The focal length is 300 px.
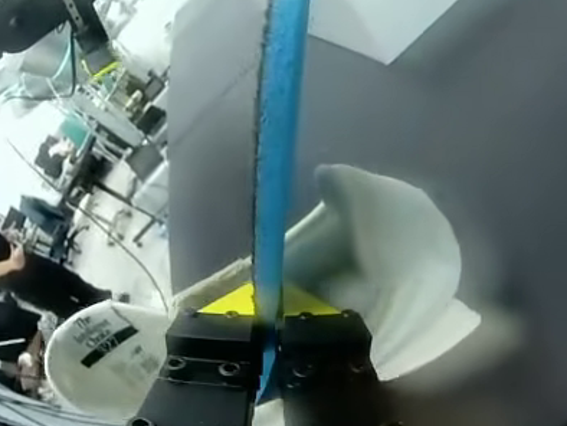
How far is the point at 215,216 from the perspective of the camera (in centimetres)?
35.7

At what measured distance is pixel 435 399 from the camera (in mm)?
137

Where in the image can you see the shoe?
(392, 256)

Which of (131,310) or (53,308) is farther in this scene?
(53,308)

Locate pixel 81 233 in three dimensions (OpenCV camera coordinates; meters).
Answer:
(-2.881, 0.394, 3.681)

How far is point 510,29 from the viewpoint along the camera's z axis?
0.614 feet

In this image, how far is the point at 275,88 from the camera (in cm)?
6.0

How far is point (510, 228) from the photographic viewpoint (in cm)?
15.0

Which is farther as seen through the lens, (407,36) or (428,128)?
(407,36)

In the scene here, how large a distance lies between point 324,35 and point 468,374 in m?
0.41

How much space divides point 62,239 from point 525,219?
4.51 m

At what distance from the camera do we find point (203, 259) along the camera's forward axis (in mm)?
333

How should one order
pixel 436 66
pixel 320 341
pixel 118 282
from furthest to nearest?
pixel 118 282, pixel 436 66, pixel 320 341

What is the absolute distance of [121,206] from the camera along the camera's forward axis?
298.0 cm

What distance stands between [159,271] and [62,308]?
786 millimetres

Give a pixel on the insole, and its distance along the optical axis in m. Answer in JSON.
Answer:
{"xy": [281, 98], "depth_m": 0.061}

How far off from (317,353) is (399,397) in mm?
124

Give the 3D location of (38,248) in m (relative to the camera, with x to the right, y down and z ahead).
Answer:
(-3.259, 0.608, 3.096)

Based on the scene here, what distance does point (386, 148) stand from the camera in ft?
0.79
